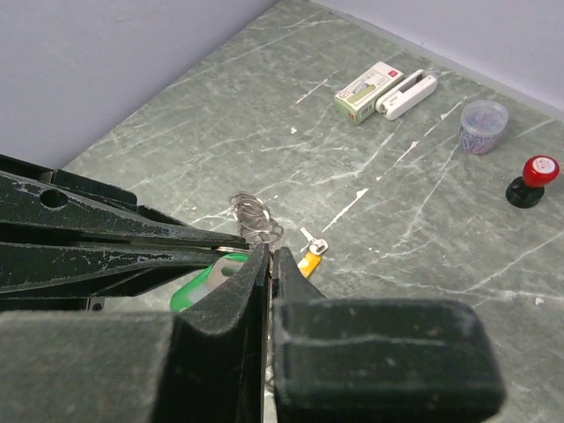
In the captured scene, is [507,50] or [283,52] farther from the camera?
[283,52]

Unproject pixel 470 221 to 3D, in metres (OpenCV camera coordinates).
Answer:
(0.252, 0.017, 0.477)

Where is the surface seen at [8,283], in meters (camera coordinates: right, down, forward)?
(-0.105, 0.028, 0.129)

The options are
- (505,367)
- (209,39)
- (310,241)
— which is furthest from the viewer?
(209,39)

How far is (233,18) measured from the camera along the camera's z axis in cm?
80.2

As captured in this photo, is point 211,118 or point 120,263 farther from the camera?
point 211,118

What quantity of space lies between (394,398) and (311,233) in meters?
0.50

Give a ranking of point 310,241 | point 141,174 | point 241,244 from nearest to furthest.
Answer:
point 241,244, point 310,241, point 141,174

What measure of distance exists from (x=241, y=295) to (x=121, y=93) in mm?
778

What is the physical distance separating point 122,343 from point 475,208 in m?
0.53

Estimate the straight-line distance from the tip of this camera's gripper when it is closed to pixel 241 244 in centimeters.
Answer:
2.6

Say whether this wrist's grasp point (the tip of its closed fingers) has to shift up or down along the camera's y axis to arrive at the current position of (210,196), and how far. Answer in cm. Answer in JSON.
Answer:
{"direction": "up", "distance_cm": 3.9}

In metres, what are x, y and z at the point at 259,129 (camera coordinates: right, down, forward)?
(-0.054, -0.149, 0.645)

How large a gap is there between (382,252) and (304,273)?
113 millimetres

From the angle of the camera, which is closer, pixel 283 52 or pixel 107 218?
pixel 107 218

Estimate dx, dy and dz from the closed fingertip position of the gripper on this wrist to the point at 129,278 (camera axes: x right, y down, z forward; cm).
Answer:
(-7.5, 1.7, 1.9)

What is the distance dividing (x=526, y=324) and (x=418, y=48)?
0.51 m

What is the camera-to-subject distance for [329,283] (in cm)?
48.3

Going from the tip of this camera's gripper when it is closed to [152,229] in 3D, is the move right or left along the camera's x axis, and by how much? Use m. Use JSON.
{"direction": "left", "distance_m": 0.057}

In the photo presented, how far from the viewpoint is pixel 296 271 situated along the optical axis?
108 millimetres

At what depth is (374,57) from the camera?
0.66 meters

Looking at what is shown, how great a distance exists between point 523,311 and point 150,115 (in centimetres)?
73.8

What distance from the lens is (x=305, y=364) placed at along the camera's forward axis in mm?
31

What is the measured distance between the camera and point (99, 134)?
29.55 inches

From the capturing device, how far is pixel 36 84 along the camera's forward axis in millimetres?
620

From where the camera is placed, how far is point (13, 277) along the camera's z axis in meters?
0.13

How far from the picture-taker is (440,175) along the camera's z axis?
0.52 metres
